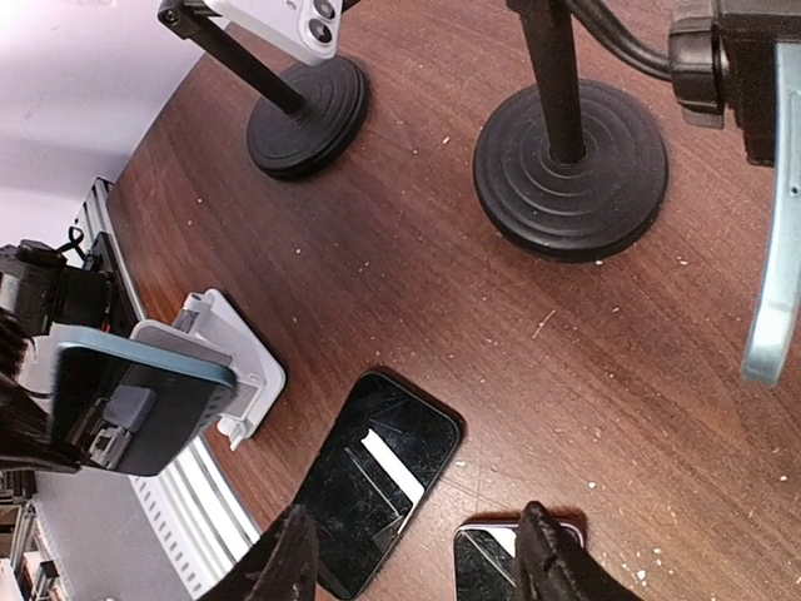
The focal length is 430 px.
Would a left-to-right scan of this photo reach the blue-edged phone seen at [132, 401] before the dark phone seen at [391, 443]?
Yes.
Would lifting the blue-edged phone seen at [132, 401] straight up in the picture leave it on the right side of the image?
No.
